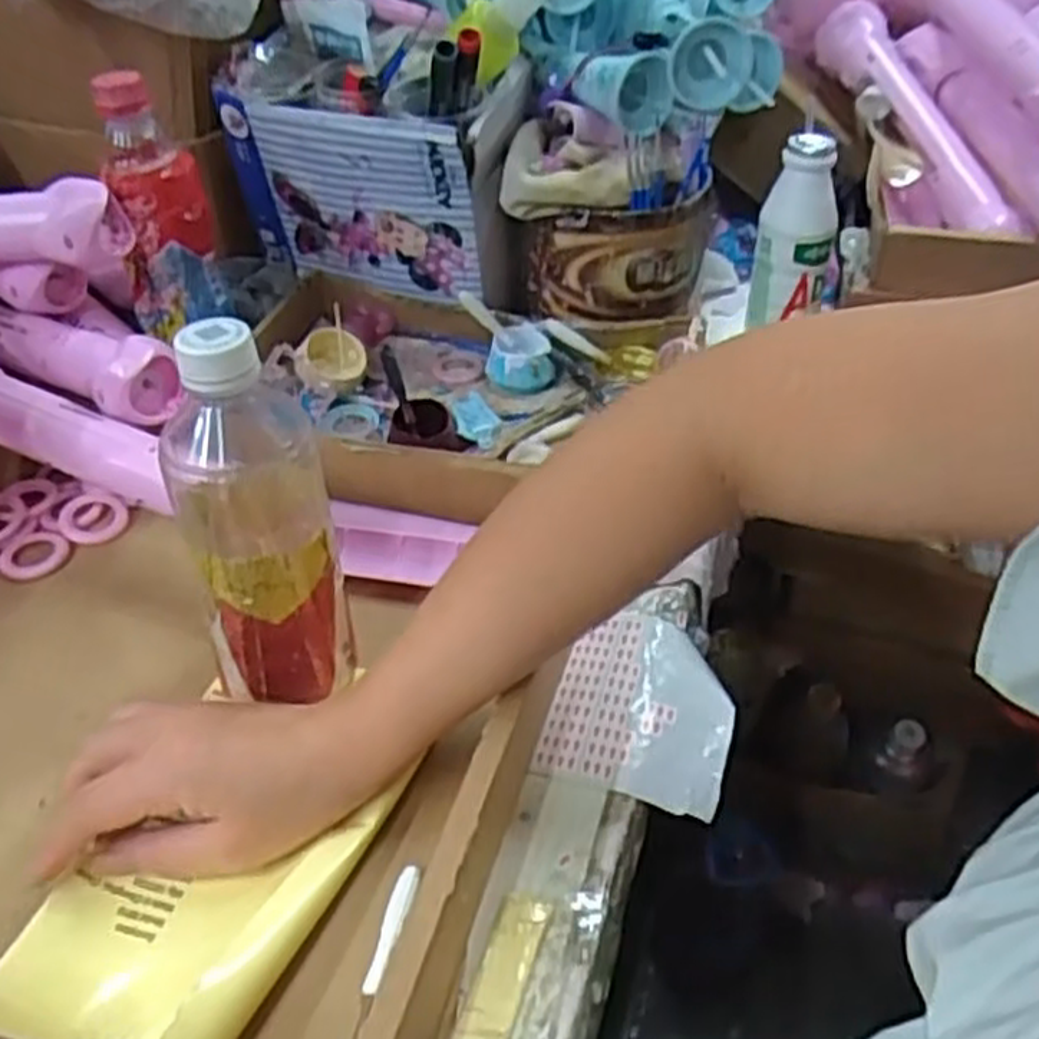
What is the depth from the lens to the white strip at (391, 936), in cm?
39.8
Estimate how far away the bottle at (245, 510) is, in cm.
45.0
